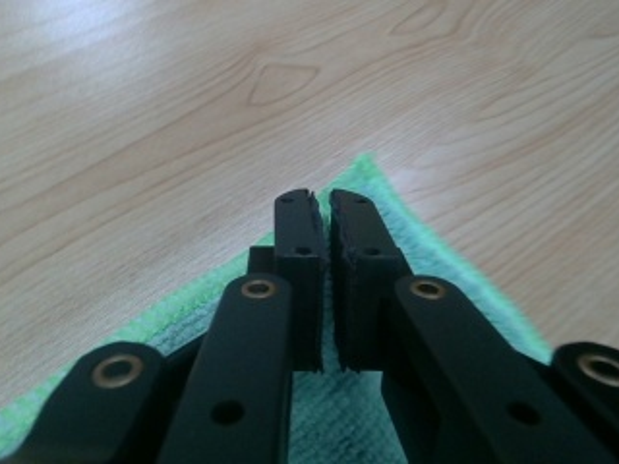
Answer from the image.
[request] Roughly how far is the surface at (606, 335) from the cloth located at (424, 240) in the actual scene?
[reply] approximately 63mm
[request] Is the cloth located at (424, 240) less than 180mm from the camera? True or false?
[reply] true
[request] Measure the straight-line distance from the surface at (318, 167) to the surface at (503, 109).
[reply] approximately 78mm
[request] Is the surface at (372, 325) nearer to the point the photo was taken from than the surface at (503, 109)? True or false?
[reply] true
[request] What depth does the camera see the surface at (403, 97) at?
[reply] approximately 154mm
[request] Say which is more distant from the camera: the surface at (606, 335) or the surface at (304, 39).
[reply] the surface at (304, 39)
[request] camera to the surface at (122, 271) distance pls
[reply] approximately 112mm
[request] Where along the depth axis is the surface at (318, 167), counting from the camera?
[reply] approximately 136mm
